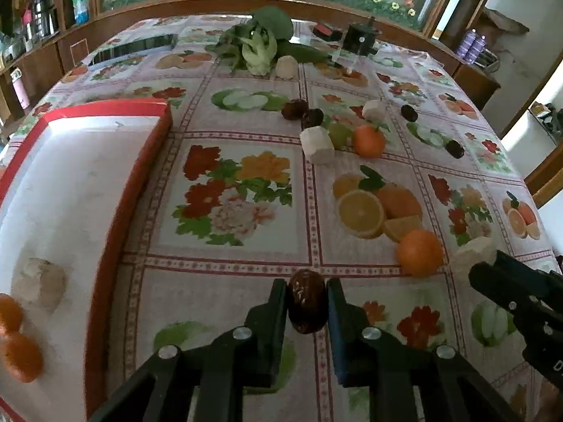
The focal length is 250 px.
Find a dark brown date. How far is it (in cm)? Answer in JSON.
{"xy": [306, 301], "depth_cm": 10.7}
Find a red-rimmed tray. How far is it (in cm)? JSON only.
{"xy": [141, 171], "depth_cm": 14.5}
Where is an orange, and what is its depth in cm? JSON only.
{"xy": [419, 253], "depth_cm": 16.3}
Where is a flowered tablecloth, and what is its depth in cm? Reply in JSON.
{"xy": [229, 203], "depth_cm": 17.4}
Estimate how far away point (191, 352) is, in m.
0.070
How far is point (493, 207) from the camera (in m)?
0.248
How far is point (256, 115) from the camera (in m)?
0.229
